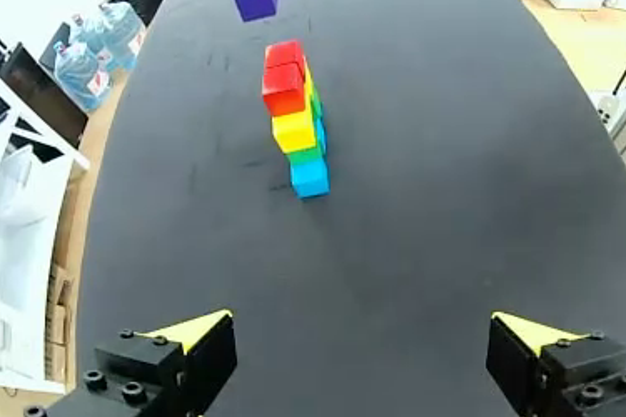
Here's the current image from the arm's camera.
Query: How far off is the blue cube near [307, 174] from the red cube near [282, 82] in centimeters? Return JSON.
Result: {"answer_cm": 9}
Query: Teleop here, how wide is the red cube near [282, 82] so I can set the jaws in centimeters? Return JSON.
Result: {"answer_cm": 3}
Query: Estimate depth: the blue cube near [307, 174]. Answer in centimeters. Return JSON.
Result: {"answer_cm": 33}
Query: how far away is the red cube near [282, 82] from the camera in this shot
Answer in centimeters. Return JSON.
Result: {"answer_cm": 27}
